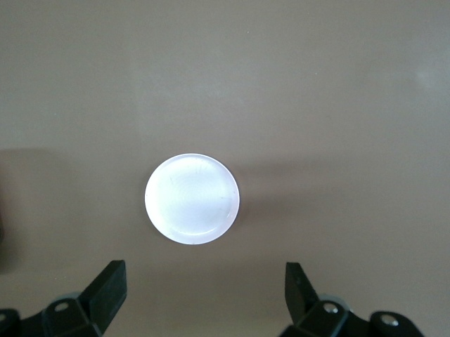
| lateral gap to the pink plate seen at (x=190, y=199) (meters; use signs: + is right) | -0.058 |
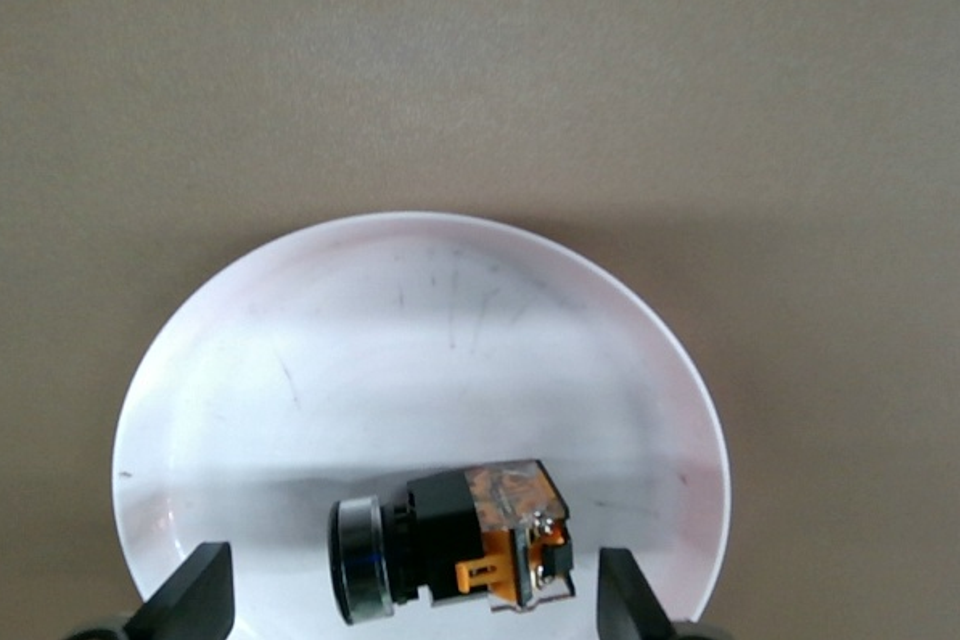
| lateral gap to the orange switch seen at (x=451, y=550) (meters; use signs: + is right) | 0.008 |
